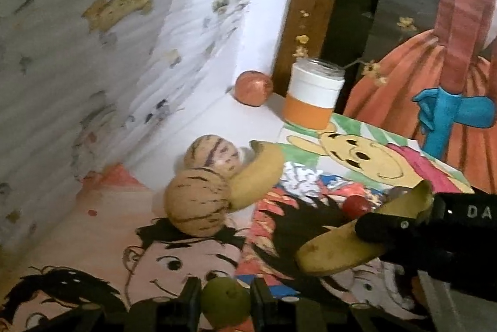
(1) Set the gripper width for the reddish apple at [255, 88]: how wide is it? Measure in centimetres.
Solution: Maybe 6.3 cm.
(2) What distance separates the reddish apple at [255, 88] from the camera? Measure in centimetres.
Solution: Estimated at 50.5 cm.
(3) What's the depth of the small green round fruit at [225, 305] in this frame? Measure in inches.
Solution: Around 5.2 in.
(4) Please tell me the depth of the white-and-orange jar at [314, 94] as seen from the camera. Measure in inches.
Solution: Estimated at 18.0 in.
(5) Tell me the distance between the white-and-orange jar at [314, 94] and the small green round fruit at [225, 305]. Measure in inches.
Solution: It's about 16.1 in.
